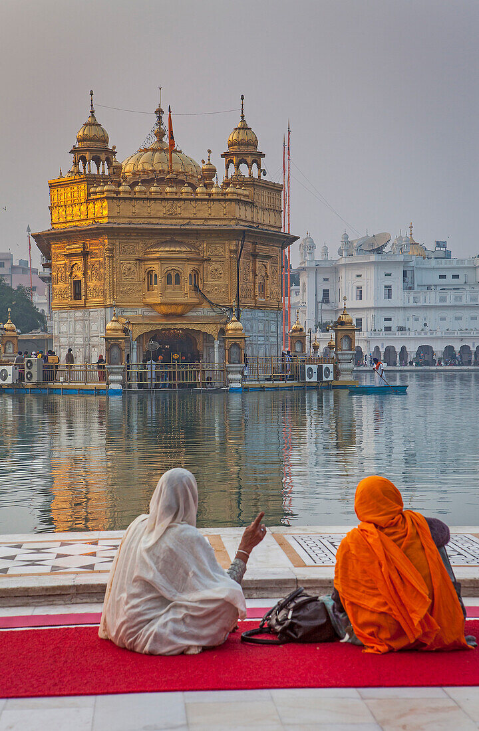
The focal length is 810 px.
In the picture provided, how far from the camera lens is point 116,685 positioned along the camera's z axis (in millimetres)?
3453

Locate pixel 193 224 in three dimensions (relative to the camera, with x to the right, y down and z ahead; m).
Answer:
(-1.90, -5.89, 33.91)

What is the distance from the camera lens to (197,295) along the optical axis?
33.7m

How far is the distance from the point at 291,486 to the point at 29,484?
123 inches

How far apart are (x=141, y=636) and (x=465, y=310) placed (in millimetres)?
70863

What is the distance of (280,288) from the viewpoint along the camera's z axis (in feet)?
124

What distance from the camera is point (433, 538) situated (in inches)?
162

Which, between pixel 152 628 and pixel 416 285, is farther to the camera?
pixel 416 285

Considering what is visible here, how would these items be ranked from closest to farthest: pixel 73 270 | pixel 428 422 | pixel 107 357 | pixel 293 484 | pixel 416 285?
1. pixel 293 484
2. pixel 428 422
3. pixel 107 357
4. pixel 73 270
5. pixel 416 285

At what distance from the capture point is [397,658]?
3.81 m

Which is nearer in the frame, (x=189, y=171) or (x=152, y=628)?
(x=152, y=628)

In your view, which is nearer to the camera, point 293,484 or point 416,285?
point 293,484

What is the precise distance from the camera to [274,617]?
13.8 feet

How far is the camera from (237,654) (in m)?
3.85

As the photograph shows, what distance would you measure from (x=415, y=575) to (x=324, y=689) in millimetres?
793

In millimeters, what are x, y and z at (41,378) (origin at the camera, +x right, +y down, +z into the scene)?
(-7566, 496, 31125)

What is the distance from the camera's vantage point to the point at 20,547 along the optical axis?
5.96m

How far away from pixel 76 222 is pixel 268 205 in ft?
29.3

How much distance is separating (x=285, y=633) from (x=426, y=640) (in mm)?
684

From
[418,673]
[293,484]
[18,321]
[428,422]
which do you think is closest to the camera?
[418,673]

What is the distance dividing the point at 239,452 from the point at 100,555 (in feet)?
22.7

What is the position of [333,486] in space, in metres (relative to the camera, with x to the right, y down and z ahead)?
(1.11, 1.42, 9.58)

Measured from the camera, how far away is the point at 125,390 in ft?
95.3
